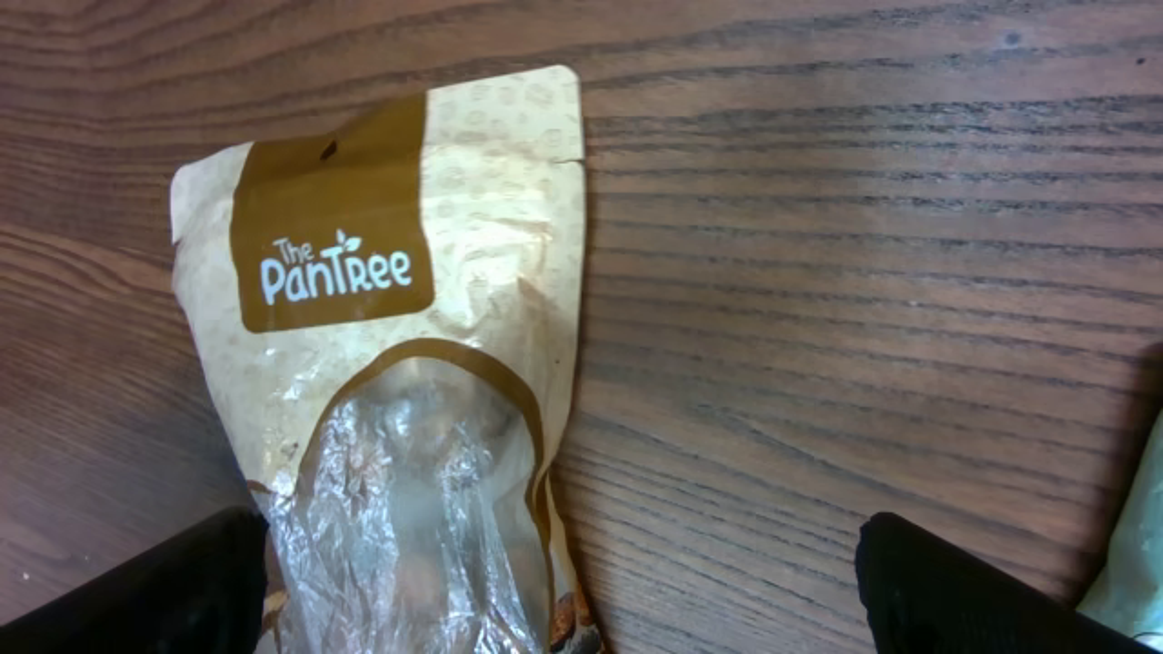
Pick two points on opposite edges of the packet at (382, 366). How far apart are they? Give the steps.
Real size ≈ 11.6 cm
Endpoints: (205, 373), (572, 360)
Size in the image = √((572 - 205)² + (373 - 360)²) = 367 px
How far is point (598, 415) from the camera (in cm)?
17.8
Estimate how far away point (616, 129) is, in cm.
16.1
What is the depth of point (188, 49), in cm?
20.8
